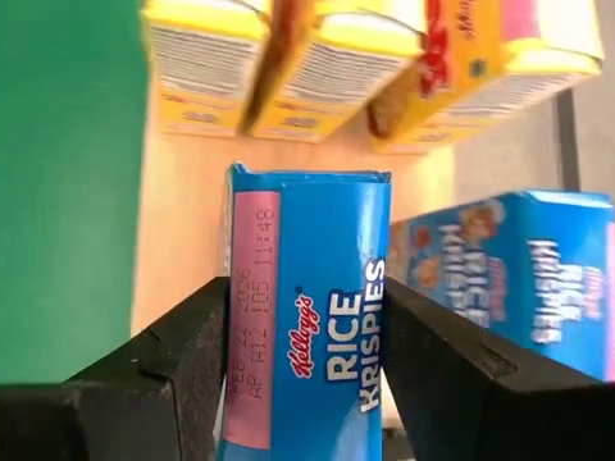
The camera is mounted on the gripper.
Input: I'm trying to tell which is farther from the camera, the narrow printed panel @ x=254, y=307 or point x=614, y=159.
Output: Farther: point x=614, y=159
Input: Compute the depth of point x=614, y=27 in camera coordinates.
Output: Looks like 171.9 centimetres.
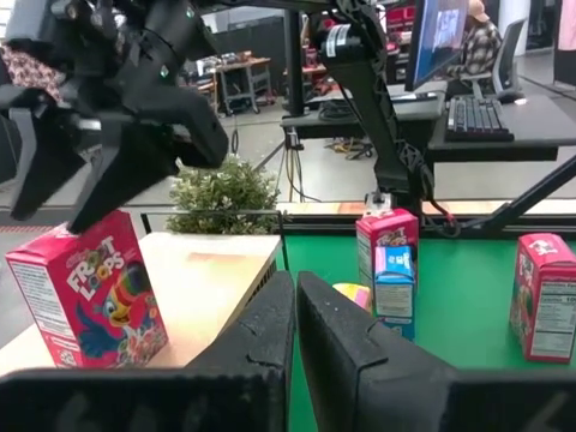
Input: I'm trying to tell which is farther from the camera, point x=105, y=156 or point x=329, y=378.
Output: Farther: point x=105, y=156
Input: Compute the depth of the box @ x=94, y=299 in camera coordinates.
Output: Looks like 25.9 centimetres.
